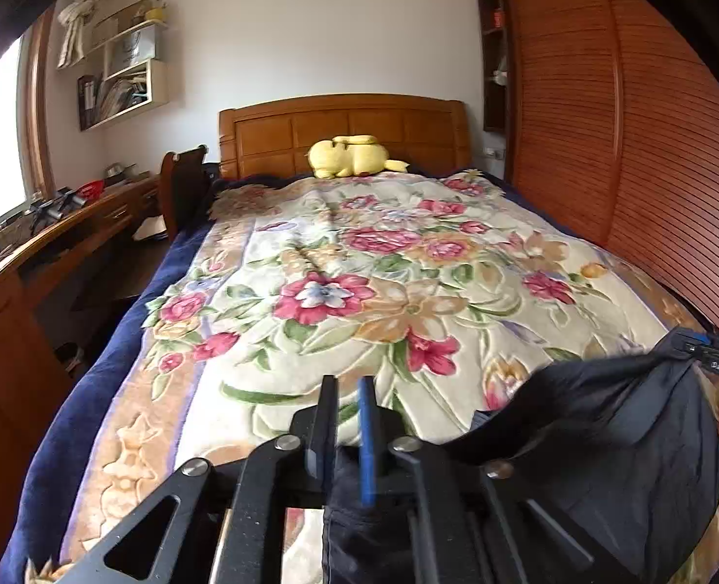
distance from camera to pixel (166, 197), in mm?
852
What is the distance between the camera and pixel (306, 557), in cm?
20.1
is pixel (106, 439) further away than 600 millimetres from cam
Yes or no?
no
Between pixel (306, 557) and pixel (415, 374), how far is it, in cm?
28.8
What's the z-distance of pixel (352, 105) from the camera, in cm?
145.5
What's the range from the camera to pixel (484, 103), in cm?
153.3
